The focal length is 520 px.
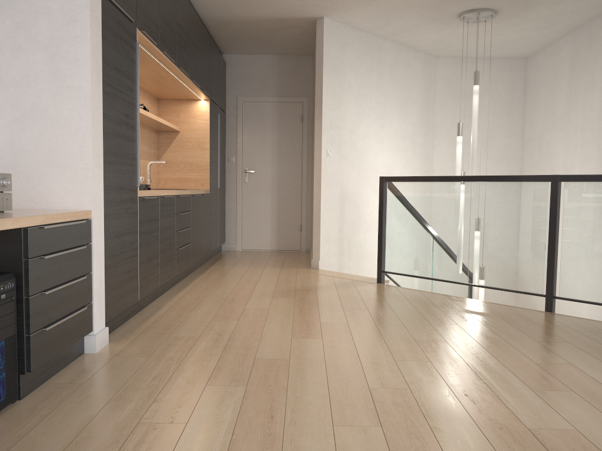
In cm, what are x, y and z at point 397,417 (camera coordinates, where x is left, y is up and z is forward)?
(-37, -74, 200)

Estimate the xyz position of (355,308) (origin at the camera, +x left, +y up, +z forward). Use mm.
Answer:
(-402, -611, 3857)

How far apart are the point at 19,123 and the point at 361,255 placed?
426cm

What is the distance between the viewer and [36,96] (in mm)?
2649

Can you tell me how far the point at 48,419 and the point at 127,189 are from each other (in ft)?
5.22

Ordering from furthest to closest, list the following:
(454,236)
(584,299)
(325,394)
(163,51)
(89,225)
(454,236) → (163,51) → (584,299) → (89,225) → (325,394)

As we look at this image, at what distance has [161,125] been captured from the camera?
5452 millimetres

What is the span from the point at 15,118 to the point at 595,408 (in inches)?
118

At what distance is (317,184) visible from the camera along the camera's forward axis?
569cm

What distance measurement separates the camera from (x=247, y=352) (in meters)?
2.77

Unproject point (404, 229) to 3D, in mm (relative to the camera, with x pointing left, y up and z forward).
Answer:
(-931, -34, 4706)

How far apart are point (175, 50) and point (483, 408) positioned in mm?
3619

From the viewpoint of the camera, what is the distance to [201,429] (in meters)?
1.88

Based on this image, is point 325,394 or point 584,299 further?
point 584,299

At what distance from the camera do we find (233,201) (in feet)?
23.8

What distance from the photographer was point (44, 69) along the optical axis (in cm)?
264

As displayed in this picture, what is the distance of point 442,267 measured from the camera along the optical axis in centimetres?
445

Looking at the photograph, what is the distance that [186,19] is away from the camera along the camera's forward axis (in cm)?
474

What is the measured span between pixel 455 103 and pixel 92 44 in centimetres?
556

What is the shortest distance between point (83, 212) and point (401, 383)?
1739mm

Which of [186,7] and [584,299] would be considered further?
[186,7]

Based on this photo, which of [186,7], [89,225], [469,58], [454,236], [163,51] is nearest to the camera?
[89,225]

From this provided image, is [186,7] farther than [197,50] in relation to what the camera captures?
No
